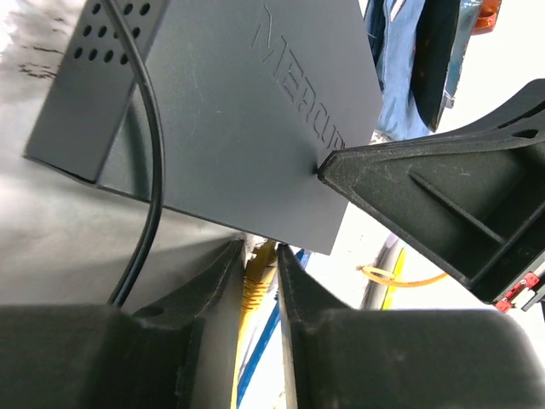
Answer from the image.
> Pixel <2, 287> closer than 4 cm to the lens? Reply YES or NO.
NO
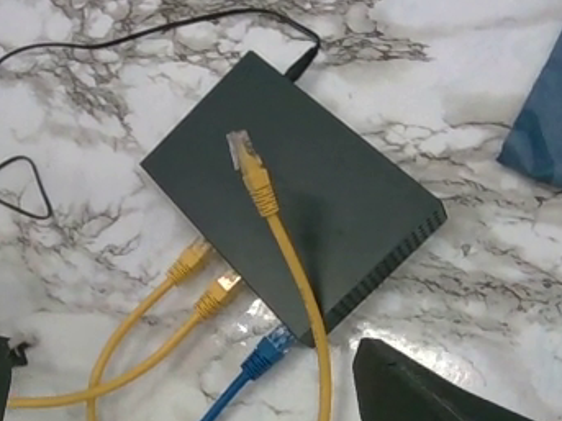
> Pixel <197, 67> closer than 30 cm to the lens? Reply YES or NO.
NO
